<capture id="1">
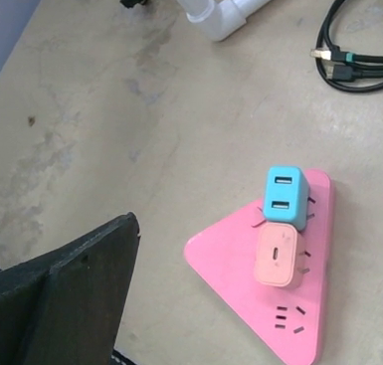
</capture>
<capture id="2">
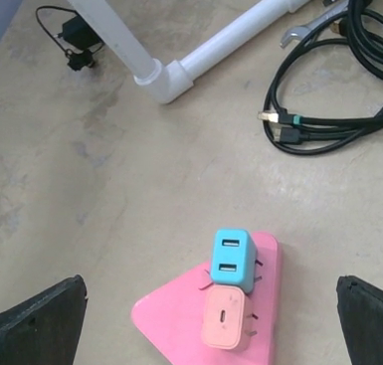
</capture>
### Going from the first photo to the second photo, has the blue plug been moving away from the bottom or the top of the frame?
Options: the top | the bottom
the top

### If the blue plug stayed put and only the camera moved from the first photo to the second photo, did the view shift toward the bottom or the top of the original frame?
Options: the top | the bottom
the top

